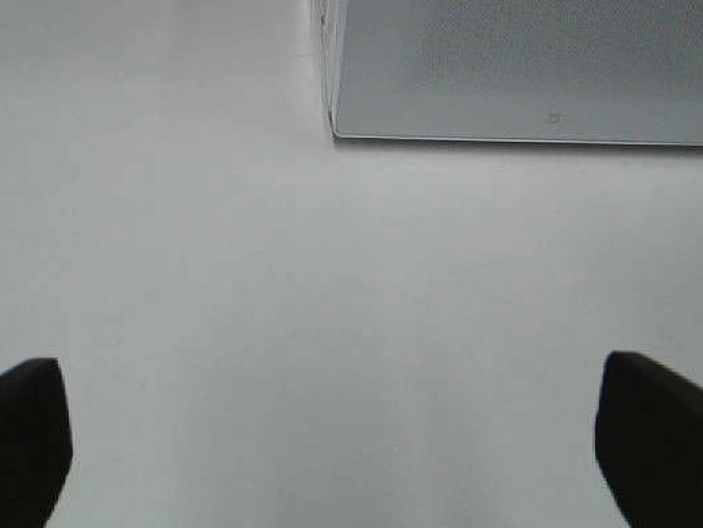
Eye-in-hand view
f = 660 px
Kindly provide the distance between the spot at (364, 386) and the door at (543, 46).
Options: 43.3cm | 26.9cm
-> 26.9cm
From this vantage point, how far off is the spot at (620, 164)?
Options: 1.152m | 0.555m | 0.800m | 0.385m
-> 0.555m
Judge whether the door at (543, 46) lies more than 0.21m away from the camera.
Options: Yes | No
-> Yes
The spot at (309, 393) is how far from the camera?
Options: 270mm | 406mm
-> 406mm
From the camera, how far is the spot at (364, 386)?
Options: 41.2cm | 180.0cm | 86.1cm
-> 41.2cm
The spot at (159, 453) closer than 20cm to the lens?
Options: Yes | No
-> No
